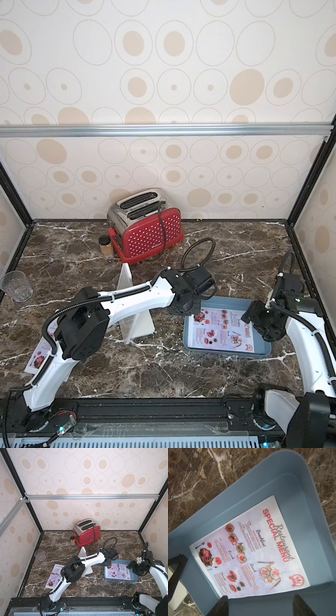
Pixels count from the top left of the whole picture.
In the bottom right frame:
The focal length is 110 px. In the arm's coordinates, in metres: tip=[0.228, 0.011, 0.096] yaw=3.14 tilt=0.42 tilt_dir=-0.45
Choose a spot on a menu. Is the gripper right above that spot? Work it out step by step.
Menu: pixel (250, 550)
Where the gripper would land: (281, 558)
Error right in the picture ≈ -0.054 m
Error up in the picture ≈ 0.005 m
Picture right, in the arm's axes = (cos(yaw), sin(yaw)) = (cos(3.14), sin(3.14)) = (-1.000, 0.002)
Picture up, in the arm's axes = (-sin(yaw), cos(yaw)) = (-0.002, -1.000)
Move = error right × picture right + error up × picture up = -0.054 × (-1.000, 0.002) + 0.005 × (-0.002, -1.000) = (0.054, -0.005) m
Goal = tip + move = (0.228, 0.011) + (0.054, -0.005) = (0.282, 0.006) m
Length of the move = √(0.054² + (-0.005)²) = 0.054 m
Lined up (within 0.02 m)? 0.054 ≥ 0.02, so no
